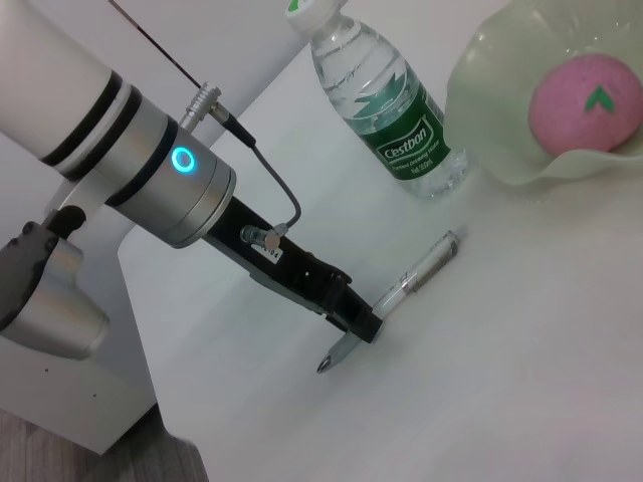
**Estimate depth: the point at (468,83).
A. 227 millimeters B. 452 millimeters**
B. 452 millimeters

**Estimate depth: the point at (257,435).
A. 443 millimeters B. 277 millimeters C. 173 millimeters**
A. 443 millimeters

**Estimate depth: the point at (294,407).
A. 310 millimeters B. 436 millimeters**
B. 436 millimeters

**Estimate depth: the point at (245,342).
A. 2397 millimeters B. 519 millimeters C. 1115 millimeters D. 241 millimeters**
B. 519 millimeters

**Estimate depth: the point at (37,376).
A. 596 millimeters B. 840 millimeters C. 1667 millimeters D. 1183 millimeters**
C. 1667 millimeters

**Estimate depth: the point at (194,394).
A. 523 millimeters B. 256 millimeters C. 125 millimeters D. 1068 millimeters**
A. 523 millimeters

